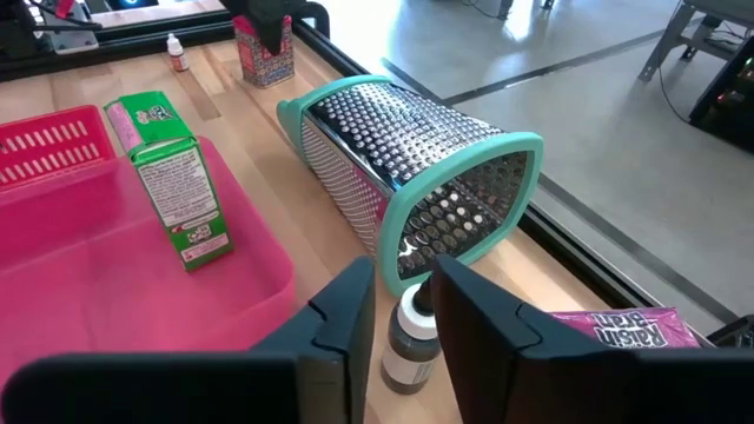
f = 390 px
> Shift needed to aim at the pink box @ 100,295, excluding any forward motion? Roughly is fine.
9 inches left, 4 inches down
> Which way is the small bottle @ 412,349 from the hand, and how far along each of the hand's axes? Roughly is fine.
0 inches right, 4 inches down, 3 inches forward
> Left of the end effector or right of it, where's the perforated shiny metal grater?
right
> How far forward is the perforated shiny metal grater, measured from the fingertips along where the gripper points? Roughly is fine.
5 inches
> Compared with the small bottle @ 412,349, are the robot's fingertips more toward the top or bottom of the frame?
top
